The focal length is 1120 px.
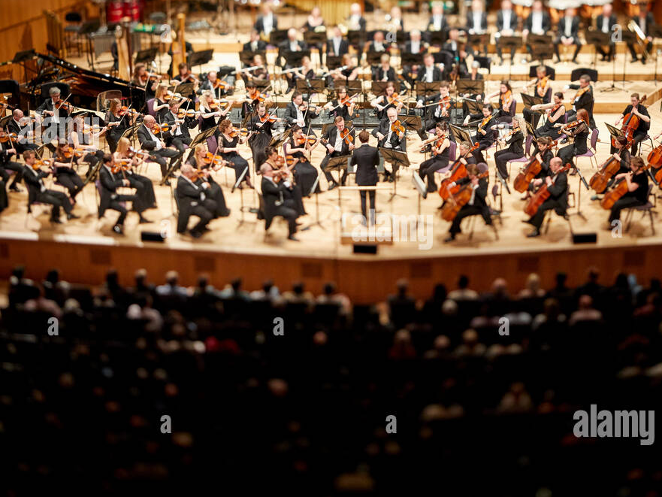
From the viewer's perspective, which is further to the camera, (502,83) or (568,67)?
(568,67)

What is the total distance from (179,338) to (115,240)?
310 cm

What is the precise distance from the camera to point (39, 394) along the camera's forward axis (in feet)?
32.5

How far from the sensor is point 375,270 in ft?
40.7

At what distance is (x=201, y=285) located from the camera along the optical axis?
10799 mm

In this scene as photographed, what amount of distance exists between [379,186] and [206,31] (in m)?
8.01

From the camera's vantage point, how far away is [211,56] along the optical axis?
56.6 feet

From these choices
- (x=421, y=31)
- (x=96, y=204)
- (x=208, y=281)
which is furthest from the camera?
(x=421, y=31)

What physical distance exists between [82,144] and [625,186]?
6852 millimetres

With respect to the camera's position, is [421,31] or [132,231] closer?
[132,231]

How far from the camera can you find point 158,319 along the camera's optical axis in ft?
34.4

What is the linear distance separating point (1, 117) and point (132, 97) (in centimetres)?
198

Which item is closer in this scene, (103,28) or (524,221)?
(524,221)

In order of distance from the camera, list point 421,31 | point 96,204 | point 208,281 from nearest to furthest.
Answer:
point 208,281 < point 96,204 < point 421,31

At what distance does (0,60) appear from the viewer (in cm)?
1916

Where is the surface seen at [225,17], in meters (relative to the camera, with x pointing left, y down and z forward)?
(2.07, -4.52, 22.09)

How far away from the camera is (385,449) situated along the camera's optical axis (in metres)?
9.03

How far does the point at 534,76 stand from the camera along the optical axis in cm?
1705

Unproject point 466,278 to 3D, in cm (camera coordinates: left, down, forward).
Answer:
(-132, 29, 1085)

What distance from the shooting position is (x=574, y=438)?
9.09 m

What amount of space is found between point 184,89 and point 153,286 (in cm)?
514

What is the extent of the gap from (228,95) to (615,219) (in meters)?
6.95

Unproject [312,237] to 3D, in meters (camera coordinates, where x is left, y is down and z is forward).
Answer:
(0.21, -0.13, 13.12)
